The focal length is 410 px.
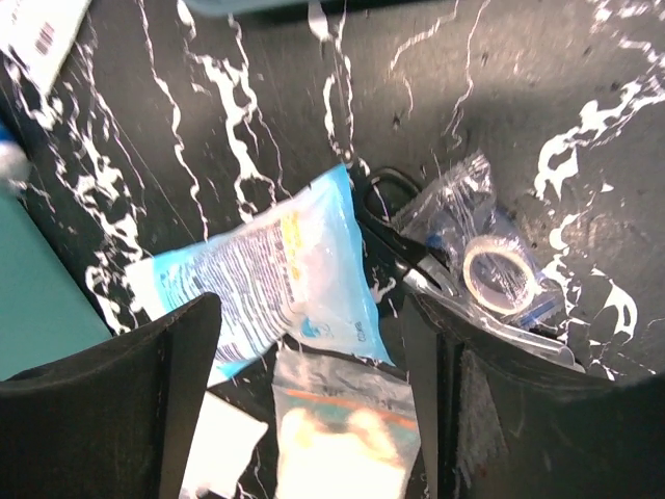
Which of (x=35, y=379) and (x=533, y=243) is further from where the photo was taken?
(x=533, y=243)

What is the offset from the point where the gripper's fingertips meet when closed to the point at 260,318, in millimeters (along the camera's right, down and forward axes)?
(-30, 17, 65)

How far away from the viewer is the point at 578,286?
0.189 m

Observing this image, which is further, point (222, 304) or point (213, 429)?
point (213, 429)

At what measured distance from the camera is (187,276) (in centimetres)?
23.2

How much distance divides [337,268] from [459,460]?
4.38 inches

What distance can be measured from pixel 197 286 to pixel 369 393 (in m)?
0.115

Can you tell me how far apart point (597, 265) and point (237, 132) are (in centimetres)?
18.6

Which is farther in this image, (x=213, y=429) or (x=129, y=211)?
(x=213, y=429)

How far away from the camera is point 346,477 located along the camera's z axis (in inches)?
9.65

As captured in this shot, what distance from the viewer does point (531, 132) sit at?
0.173 metres

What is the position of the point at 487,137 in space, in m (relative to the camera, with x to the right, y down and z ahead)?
(0.068, -0.051, 0.179)

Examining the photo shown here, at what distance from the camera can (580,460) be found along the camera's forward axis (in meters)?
0.053

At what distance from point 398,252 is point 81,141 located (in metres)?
0.201

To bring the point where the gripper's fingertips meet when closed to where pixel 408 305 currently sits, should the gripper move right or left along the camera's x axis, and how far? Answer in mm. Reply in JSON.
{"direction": "right", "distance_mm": 34}

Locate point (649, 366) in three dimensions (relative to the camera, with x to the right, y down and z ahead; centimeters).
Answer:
(15.0, 5.4, 19.1)

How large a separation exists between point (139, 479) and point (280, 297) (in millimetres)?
122

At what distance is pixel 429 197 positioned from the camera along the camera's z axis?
0.177 metres

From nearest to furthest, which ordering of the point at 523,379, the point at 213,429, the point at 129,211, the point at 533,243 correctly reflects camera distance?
1. the point at 523,379
2. the point at 533,243
3. the point at 129,211
4. the point at 213,429

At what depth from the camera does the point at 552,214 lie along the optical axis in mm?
182

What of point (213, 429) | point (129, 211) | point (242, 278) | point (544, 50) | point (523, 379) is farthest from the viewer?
point (213, 429)

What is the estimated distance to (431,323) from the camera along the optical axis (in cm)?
11.0

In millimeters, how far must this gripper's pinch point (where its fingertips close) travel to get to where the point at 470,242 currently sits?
78

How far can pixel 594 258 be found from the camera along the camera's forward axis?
0.183m

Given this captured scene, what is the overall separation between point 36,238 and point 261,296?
17.9cm

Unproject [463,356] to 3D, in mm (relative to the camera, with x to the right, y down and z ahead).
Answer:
(28, 22, 87)

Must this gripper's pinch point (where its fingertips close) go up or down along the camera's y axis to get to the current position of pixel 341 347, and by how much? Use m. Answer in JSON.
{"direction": "down", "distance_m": 0.031}
